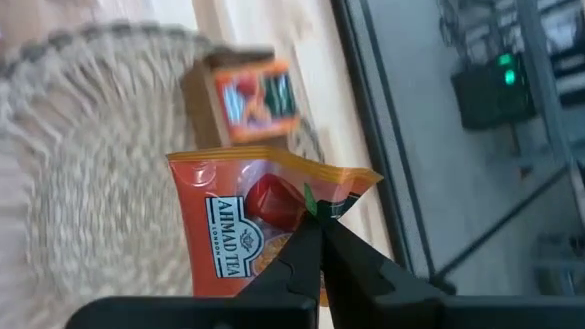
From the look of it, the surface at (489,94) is 236.7 centimeters from the camera.
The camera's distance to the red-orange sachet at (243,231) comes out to 10.9 centimeters.
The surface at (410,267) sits 49.0 centimeters from the camera.
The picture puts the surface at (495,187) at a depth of 272.7 centimeters.
